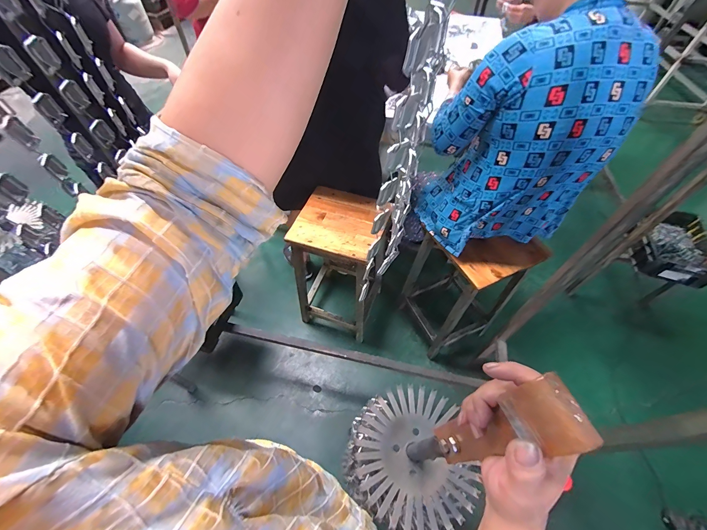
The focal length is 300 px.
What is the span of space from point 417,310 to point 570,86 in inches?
39.88

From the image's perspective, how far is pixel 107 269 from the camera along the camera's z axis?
15.3 cm

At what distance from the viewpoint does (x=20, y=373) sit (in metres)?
0.13

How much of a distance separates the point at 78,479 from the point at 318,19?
0.27 m

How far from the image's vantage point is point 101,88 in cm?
48.8

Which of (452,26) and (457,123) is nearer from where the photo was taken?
(457,123)

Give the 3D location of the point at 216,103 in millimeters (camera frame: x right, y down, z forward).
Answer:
(-82, -97, 179)

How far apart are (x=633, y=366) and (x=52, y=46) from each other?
1.96 m

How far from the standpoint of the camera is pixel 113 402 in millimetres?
157

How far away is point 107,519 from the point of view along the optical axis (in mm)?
136

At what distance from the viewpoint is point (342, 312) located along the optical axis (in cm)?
152.9

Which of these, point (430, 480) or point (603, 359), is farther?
point (603, 359)

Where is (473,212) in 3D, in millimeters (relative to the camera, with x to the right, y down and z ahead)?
(330, -145, 823)

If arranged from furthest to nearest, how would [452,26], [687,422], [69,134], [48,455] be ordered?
[452,26]
[69,134]
[687,422]
[48,455]

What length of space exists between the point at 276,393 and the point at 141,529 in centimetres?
123.6

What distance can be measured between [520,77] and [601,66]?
0.467 feet

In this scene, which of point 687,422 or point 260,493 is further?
point 687,422

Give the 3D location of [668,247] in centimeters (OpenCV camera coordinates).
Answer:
(127.3, -7.2, 121.3)

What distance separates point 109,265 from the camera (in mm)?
155

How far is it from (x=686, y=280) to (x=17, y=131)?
1965mm

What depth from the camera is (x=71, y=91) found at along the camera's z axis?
1.479ft

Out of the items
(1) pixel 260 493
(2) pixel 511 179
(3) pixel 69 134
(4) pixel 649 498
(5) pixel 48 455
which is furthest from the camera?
(4) pixel 649 498

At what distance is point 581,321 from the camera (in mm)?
1504
